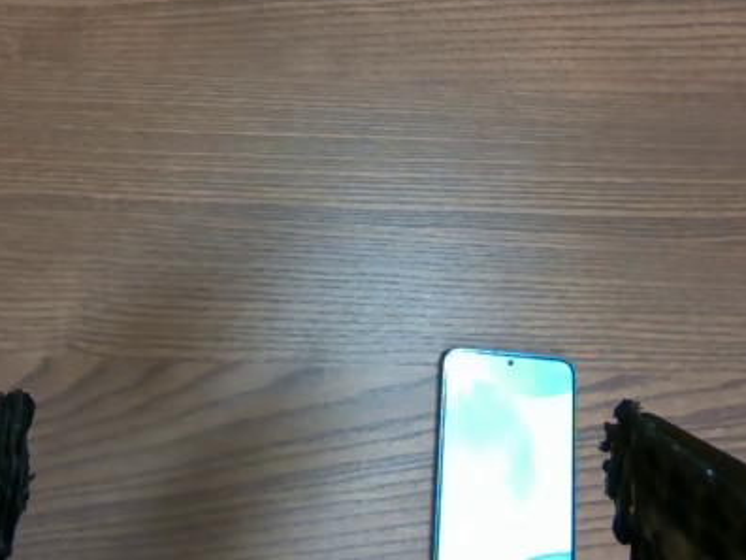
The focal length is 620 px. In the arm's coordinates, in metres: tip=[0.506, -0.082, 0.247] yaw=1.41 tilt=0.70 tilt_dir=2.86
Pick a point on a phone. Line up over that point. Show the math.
Phone: pixel (505, 434)
Spot straight below the gripper: (278, 390)
Error right in the image ≈ 0.124 m
Error up in the image ≈ -0.022 m
Image right, in the arm's axes = (cos(yaw), sin(yaw)) = (cos(1.41), sin(1.41)) = (0.160, 0.987)
Image up, in the arm's axes = (-sin(yaw), cos(yaw)) = (-0.987, 0.160)
Move = error right × image right + error up × image up = 0.124 × (0.160, 0.987) + (-0.022) × (-0.987, 0.160) = (0.042, 0.119) m
New position = tip + move = (0.506, -0.082) + (0.042, 0.119) = (0.548, 0.037) m
Distance to move = √(0.042² + 0.119²) = 0.126 m
Already lined up (within 0.02 m)? 0.126 ≥ 0.02, so no
